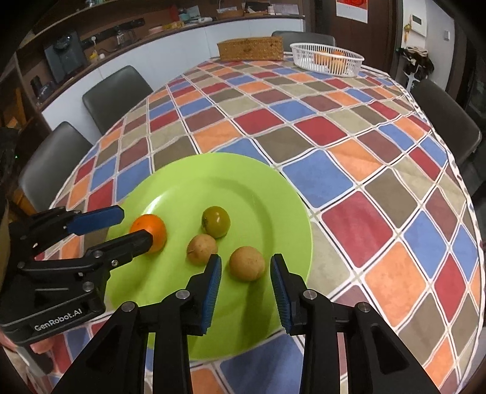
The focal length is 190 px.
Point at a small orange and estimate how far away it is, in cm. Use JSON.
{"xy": [149, 222], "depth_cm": 15.9}
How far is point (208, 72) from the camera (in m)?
0.528
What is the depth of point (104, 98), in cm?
60.8
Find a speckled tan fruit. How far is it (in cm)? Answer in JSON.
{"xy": [247, 262], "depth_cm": 14.1}
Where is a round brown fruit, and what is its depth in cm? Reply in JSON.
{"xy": [201, 246], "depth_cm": 15.0}
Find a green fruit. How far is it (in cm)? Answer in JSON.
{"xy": [215, 222], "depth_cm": 16.0}
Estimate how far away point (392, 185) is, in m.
0.190
